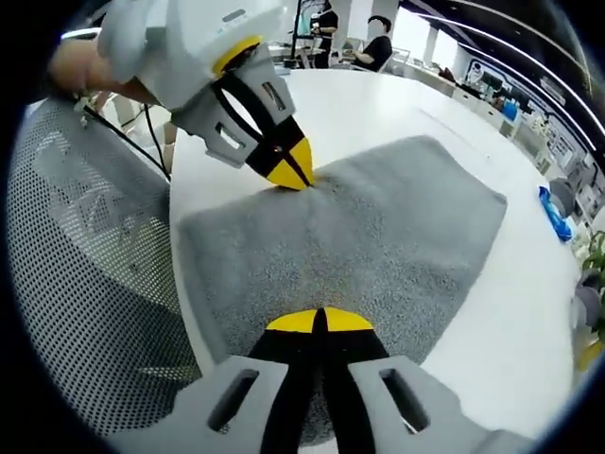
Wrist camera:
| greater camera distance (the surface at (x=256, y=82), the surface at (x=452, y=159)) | surface at (x=452, y=159) |
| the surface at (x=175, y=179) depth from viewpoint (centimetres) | 19.7 |
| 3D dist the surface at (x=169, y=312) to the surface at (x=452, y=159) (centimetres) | 41.3 |
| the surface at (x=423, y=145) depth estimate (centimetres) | 27.8 |
